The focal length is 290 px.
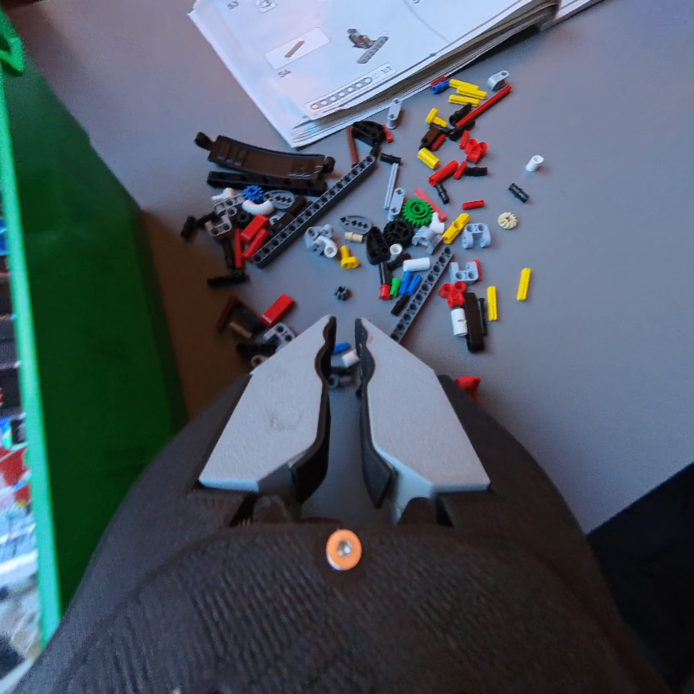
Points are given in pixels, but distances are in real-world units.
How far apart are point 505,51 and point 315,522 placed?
399 millimetres

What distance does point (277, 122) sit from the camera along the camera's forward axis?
22.9cm

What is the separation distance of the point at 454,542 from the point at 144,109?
34.6 cm

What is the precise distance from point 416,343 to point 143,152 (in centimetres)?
25.4

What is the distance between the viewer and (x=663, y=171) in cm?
22.1

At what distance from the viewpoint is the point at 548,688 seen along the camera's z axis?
3.7 cm

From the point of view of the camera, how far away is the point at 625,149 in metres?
0.227

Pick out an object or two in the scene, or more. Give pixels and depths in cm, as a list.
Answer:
- grey counter [563, 356]: 18.4 cm

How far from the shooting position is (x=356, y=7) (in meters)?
0.255

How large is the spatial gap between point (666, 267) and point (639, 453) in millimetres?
131

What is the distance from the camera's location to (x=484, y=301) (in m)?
0.188

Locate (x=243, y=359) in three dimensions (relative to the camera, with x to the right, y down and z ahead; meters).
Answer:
(-0.065, 0.008, 0.182)

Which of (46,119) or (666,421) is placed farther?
(666,421)

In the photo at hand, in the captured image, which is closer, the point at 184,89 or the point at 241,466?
the point at 241,466

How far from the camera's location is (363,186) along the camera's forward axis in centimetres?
21.8

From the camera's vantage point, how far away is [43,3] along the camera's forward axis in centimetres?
26.9

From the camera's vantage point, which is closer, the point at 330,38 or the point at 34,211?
the point at 34,211

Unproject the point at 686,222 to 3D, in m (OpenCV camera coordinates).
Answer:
(0.244, -0.090, 0.209)
